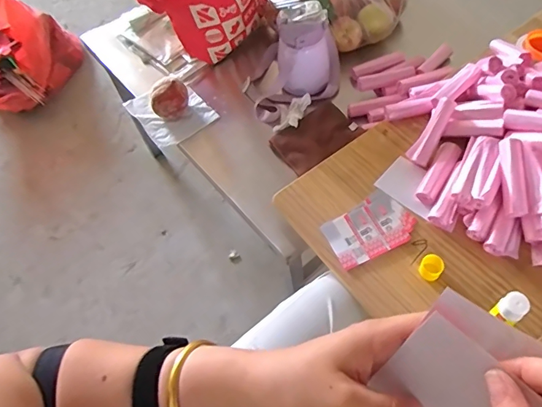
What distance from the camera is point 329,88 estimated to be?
0.917 meters

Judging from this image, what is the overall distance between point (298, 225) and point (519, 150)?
1.183ft

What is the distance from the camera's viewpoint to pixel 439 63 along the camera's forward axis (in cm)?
90.9

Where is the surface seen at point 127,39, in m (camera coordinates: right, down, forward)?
(-0.361, -0.414, 1.130)

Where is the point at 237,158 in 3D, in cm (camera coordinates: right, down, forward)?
(-6.3, -8.9, 87.3)

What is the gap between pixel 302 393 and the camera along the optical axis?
0.276 metres

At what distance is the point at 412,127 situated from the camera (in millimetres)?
794

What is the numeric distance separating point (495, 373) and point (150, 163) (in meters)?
1.413

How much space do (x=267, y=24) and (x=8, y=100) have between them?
47.35 inches

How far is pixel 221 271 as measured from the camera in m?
1.288

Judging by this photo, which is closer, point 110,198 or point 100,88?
point 110,198

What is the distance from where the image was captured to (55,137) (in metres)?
1.718

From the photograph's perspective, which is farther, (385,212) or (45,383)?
(385,212)

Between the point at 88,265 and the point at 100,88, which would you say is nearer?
the point at 88,265

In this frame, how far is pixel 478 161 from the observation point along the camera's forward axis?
68.6 cm

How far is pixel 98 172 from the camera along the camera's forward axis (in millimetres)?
1573

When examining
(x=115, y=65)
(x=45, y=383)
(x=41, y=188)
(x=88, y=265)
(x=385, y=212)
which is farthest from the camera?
(x=41, y=188)

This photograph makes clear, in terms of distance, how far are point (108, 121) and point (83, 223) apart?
0.433 meters

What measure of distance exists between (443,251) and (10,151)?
1656mm

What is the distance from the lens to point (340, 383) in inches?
10.75

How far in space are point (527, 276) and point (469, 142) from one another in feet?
0.729

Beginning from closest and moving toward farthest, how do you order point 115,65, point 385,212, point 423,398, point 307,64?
point 423,398 < point 385,212 < point 307,64 < point 115,65

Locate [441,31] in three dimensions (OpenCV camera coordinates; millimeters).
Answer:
(744, -749, 1866)
